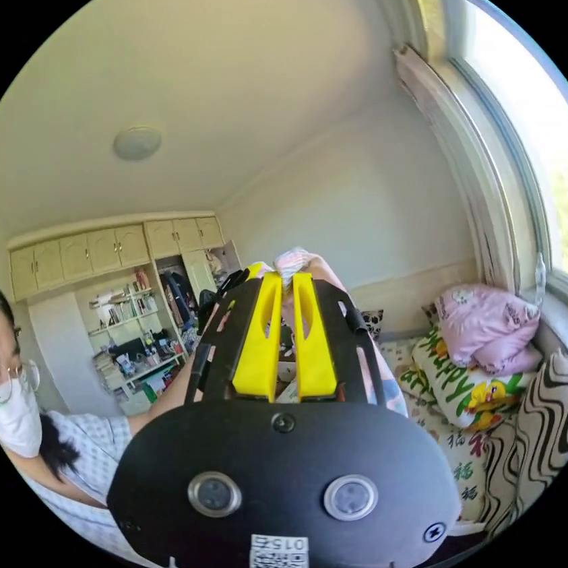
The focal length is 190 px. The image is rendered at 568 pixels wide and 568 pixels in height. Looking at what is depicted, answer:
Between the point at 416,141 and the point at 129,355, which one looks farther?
the point at 129,355

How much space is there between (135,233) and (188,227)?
0.779 meters

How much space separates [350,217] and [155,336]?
2751 millimetres

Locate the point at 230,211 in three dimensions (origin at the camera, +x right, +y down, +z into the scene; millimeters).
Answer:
(-793, -1067, 2636)

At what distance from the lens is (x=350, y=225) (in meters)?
1.751

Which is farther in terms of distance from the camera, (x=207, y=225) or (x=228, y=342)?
(x=207, y=225)

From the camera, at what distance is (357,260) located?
1.805 metres

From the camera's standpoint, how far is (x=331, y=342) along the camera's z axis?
0.246 feet

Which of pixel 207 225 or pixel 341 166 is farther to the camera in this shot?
pixel 207 225

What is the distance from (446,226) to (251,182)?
89.57 inches

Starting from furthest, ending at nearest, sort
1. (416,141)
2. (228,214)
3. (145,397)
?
(228,214)
(145,397)
(416,141)

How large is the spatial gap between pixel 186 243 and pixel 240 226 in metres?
0.807

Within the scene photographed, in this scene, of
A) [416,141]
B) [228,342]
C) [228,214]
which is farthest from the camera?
[228,214]

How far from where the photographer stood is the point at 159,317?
228.3 centimetres

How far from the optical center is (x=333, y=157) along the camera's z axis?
163.1 centimetres

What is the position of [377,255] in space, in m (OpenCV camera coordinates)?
(0.885, -0.270, 1.662)

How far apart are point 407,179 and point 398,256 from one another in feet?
2.313

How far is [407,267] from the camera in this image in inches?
59.61

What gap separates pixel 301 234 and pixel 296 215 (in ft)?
0.729

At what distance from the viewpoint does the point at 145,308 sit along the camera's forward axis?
84.07 inches

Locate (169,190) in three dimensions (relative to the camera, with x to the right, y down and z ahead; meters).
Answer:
(-1.266, -1.013, 1.728)

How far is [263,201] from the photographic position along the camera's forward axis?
7.438 ft

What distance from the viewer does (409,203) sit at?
1.363 metres
